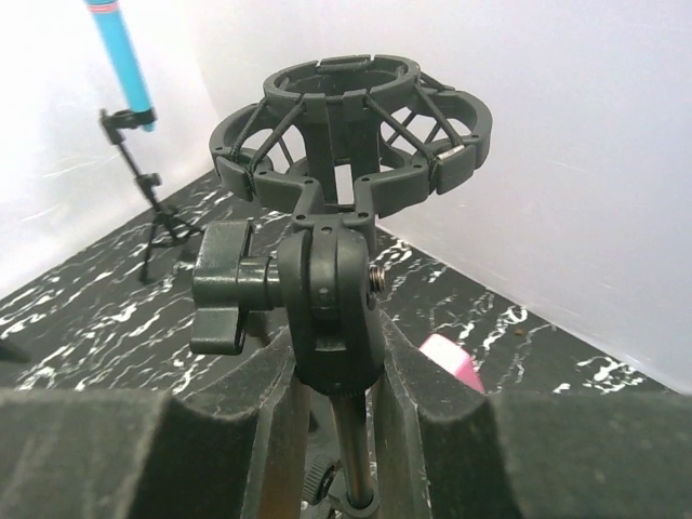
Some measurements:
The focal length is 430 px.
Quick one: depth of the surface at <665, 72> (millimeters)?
The camera is 338 mm from the surface at <665, 72>.
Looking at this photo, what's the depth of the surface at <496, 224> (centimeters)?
Roughly 56.3 cm from the viewpoint.
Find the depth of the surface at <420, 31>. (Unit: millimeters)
Roughly 478 mm from the viewpoint.
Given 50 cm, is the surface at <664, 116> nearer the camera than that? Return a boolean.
True
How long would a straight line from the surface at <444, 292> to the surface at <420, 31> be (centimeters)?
roughly 35.8 cm
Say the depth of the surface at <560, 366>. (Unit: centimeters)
It's 54.2 cm away.
